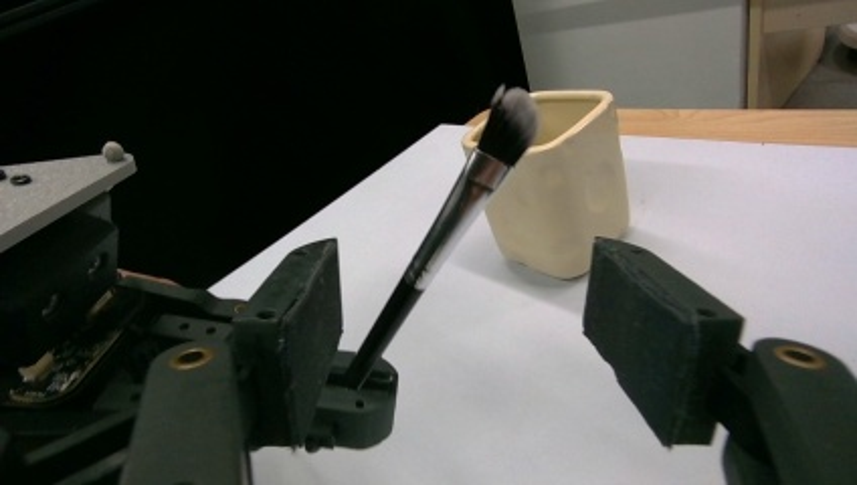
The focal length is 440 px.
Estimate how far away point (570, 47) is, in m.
1.46
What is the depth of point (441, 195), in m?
0.48
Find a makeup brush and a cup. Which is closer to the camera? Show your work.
Makeup brush: pixel (508, 136), depth ≈ 9.1 cm
Cup: pixel (558, 205), depth ≈ 26.5 cm
Comparison: 9.1 < 26.5
Closer to the camera: makeup brush
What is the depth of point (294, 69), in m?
1.04
